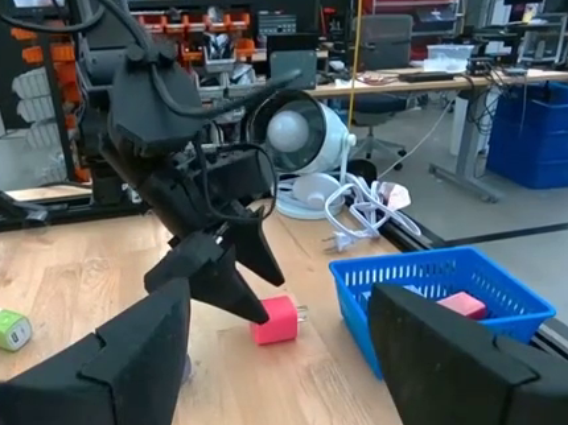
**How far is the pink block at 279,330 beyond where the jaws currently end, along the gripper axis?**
23.5 centimeters in the pointing direction.

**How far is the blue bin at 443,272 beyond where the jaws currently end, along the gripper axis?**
29.3 centimeters in the pointing direction.

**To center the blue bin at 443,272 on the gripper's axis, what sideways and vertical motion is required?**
Aligning the claw with the blue bin at 443,272 in the gripper frame takes 20.1 centimeters right and 14.7 centimeters down.

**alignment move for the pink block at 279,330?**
2.9 centimeters right and 17.6 centimeters down should do it.

